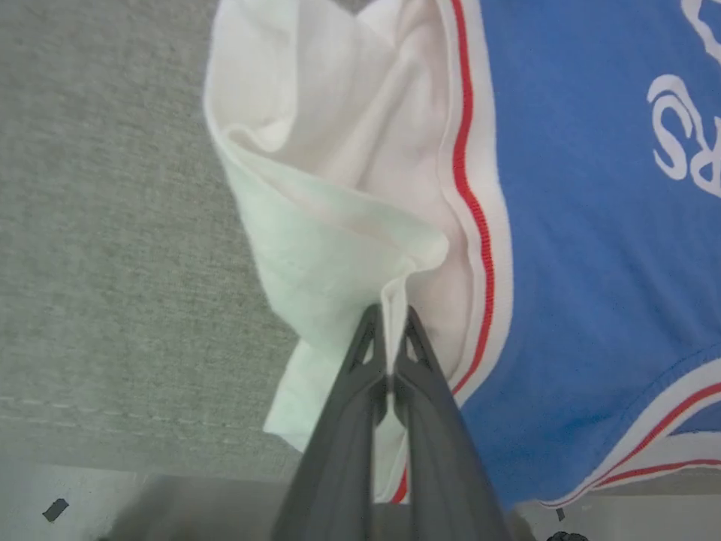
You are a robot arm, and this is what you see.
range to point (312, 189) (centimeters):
8.2
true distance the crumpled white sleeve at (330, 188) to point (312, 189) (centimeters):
0.4
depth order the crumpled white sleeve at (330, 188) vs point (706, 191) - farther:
point (706, 191)
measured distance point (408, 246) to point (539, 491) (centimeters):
10.7
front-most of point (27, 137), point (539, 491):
point (27, 137)
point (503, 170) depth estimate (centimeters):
10.7
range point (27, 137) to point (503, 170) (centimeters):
12.0
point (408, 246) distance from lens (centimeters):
9.3
